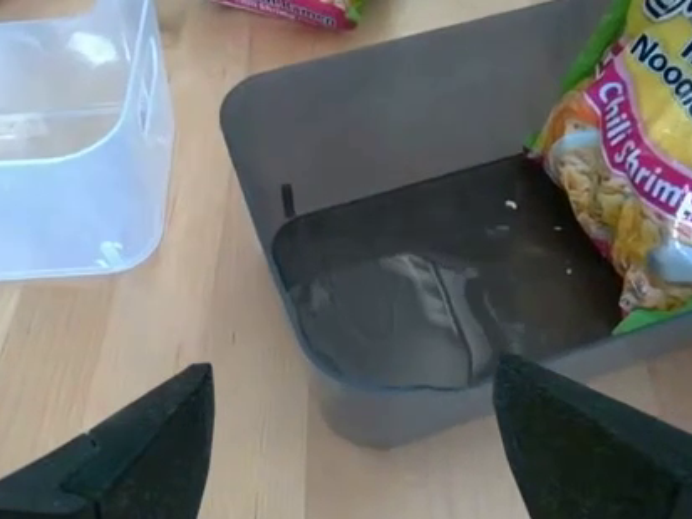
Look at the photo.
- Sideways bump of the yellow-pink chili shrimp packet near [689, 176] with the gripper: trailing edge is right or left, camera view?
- left
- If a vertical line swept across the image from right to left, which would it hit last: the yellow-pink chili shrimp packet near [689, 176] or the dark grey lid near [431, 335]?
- the dark grey lid
